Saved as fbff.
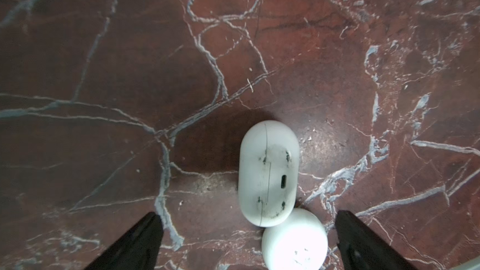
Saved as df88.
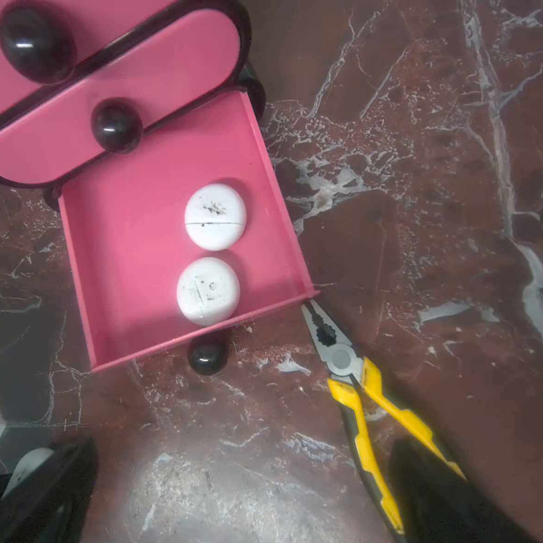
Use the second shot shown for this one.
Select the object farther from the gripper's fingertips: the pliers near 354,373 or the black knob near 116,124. the black knob
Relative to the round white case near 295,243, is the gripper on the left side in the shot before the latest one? yes
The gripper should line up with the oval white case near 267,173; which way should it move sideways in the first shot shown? right
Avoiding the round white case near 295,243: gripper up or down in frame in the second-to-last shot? up
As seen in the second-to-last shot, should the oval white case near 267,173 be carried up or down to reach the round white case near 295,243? down
